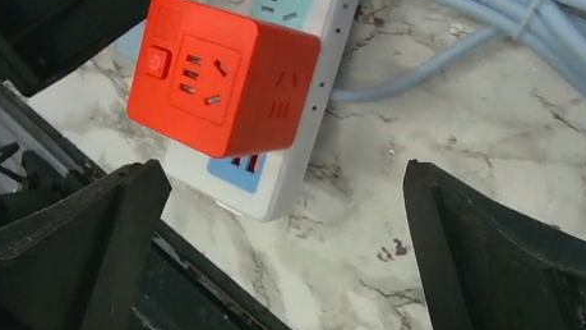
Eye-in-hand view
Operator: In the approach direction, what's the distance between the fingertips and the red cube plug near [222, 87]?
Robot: Approximately 56 mm.
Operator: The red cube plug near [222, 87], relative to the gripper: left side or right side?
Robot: Left.
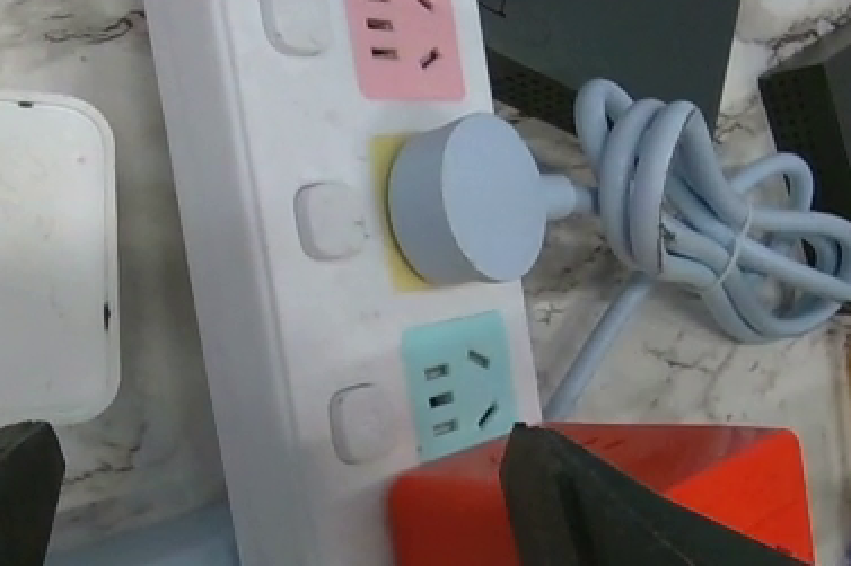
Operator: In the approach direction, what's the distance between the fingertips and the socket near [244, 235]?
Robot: Approximately 44 mm.
